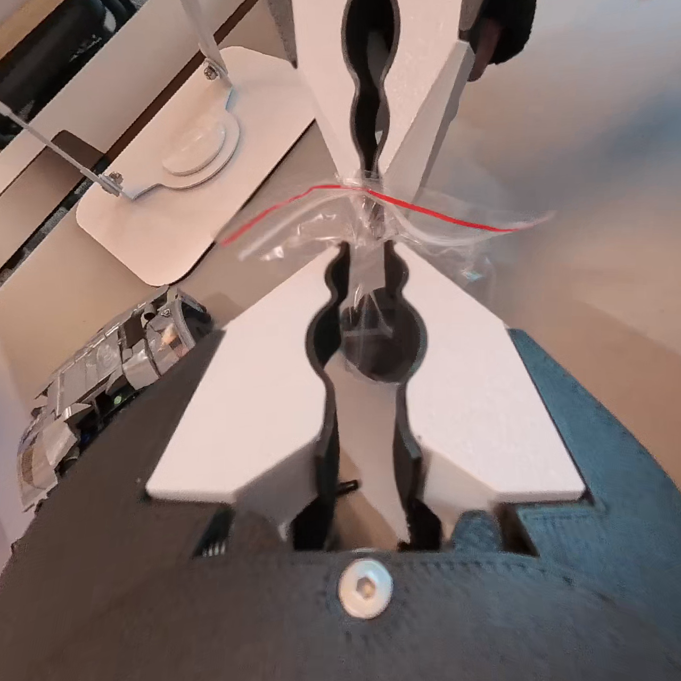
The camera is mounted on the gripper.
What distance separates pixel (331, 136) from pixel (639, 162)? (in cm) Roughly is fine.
That's roughly 20cm.

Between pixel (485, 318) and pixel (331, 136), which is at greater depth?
Pixel (331, 136), I'd say.

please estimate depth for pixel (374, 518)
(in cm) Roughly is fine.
Roughly 23cm from the viewpoint.

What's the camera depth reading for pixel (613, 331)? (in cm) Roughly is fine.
Roughly 21cm.

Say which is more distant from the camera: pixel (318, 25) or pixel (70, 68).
Pixel (70, 68) is the more distant one.

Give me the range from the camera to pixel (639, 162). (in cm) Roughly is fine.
Around 23cm.

